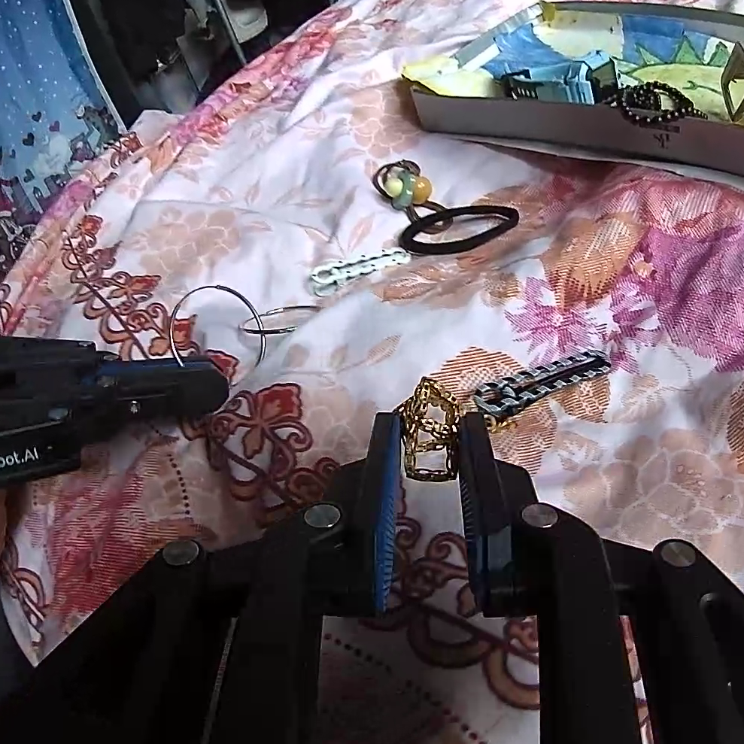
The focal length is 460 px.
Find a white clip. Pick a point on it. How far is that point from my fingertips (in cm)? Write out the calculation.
Where the fingertips would meet: pixel (424, 436), depth ≈ 12.9 cm
White clip: pixel (332, 274), depth ≈ 24.6 cm
Forward = object depth − fingertip depth = 24.6 − 12.9 = 11.7 cm
Right of the fingertips ≈ -4.9 cm
Down from the fingertips ≈ -5.5 cm
Distance = √(forward² + right² + down²) = √(11.7² + (-4.9)² + (-5.5)²) = 13.8 cm
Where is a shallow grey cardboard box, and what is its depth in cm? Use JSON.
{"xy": [457, 115], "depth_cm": 29.7}
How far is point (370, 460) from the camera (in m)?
0.096
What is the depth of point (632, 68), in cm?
31.7
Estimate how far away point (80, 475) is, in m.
0.168
